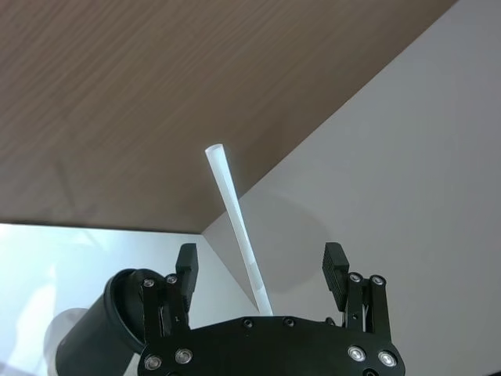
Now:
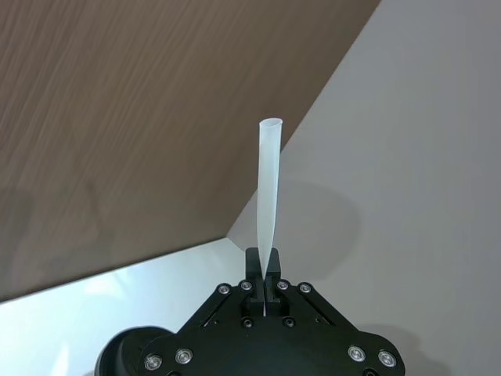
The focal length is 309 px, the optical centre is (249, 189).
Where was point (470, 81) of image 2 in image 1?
[446, 133]
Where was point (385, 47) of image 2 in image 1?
[379, 91]
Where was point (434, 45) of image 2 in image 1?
[421, 97]
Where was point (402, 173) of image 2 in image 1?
[379, 204]
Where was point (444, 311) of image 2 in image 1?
[399, 336]
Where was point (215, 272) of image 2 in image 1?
hidden
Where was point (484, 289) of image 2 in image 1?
[436, 319]
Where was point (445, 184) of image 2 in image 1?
[414, 219]
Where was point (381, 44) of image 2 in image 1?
[376, 88]
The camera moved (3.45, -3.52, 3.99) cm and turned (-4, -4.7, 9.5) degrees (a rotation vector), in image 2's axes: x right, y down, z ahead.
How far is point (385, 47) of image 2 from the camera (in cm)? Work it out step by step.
Same point in image 1: (379, 91)
Lens distortion: small
Corrected for the turn = (379, 91) rotated by (4, 4.7, -9.5) degrees = (393, 39)
Disparity in x = 393 - 385 = 8 px, too small to triangulate
Depth ≈ 63.7 cm
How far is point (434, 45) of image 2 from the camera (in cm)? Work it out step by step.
Same point in image 1: (421, 97)
Lens distortion: small
Corrected for the turn = (421, 97) rotated by (4, 4.7, -9.5) degrees = (440, 36)
Disparity in y = 36 - 45 = -9 px, too small to triangulate
Depth ≈ 60.3 cm
